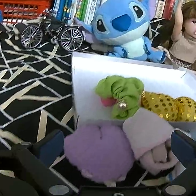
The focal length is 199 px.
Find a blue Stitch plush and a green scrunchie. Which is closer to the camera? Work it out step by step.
Blue Stitch plush: pixel (125, 29), depth ≈ 46.4 cm
Green scrunchie: pixel (120, 94), depth ≈ 28.2 cm
Compare the depths: 28.2 < 46.4
Closer to the camera: green scrunchie
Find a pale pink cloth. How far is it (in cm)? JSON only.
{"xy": [149, 140], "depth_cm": 19.3}
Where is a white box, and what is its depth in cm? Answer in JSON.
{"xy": [93, 74], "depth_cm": 40.9}
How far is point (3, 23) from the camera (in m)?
0.481
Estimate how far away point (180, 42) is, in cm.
55.0
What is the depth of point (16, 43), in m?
0.477
